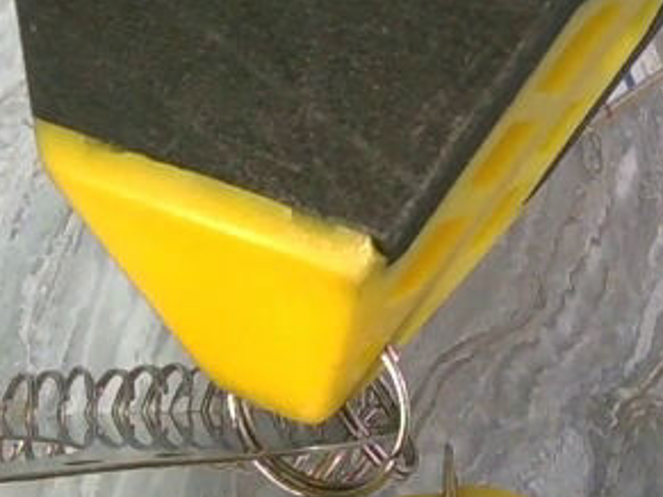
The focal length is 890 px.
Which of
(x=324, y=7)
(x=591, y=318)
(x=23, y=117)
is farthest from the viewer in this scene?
(x=591, y=318)

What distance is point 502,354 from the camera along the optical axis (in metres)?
0.36

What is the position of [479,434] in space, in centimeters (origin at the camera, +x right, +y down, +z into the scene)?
(5.8, 7.3, 34.9)

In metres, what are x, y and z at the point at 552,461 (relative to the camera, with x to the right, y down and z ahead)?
(0.093, 0.089, 0.370)

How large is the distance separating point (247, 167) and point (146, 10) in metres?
0.01

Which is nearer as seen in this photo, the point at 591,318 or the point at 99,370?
the point at 99,370

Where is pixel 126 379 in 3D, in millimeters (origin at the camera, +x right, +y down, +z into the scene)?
(-57, 36, 261)

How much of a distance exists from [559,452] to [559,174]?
0.12m

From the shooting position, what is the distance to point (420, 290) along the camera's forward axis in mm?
91

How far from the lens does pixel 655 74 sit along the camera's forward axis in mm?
435

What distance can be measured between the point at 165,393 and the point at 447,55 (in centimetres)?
21.9

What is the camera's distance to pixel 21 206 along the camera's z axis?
0.858ft

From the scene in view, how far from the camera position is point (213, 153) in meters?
0.07

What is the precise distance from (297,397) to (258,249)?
0.03m

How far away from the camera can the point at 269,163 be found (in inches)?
2.83

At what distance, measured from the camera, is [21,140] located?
264mm

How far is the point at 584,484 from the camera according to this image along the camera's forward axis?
0.38m

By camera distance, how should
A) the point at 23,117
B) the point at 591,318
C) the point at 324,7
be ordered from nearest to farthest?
the point at 324,7 < the point at 23,117 < the point at 591,318

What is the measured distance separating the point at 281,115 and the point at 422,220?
14 millimetres

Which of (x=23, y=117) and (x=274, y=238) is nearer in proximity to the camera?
(x=274, y=238)

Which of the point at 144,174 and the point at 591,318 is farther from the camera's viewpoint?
the point at 591,318

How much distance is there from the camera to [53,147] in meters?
0.08
